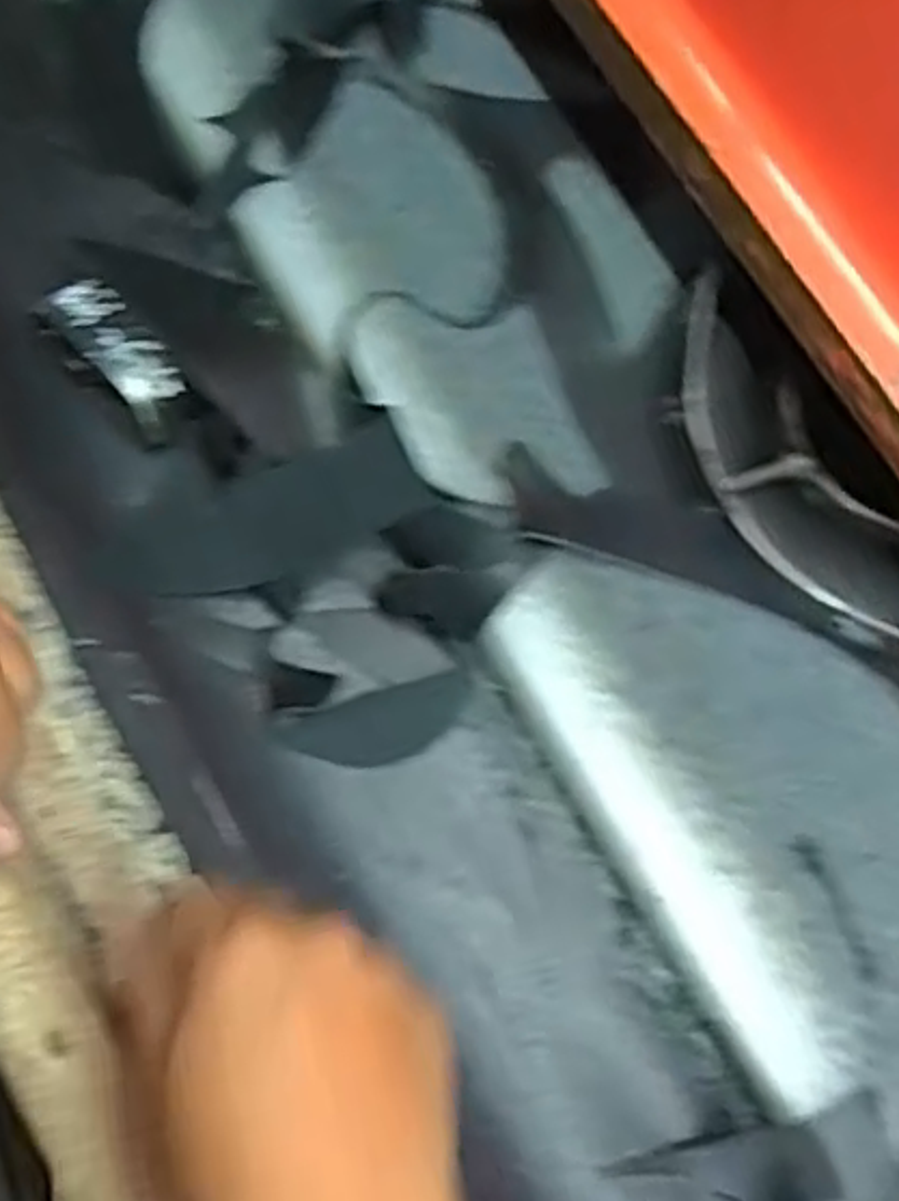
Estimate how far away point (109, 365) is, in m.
0.478
